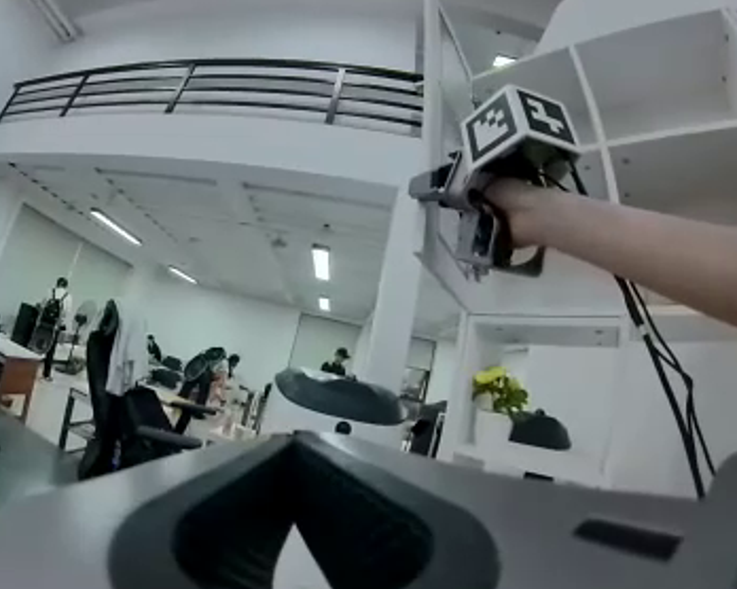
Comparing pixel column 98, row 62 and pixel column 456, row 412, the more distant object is pixel column 98, row 62.
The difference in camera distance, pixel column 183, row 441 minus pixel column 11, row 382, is -0.62 meters.
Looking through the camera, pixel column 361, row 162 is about 2.19 meters away.
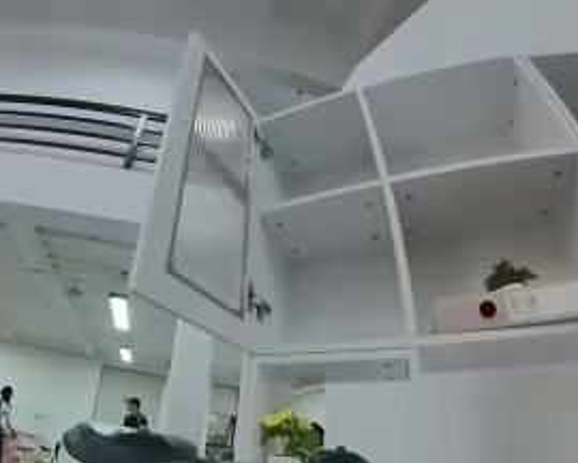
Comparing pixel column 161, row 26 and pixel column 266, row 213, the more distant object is pixel column 161, row 26.
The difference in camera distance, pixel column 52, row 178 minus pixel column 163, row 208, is 1.51 meters.
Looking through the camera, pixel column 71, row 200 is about 1.92 meters away.
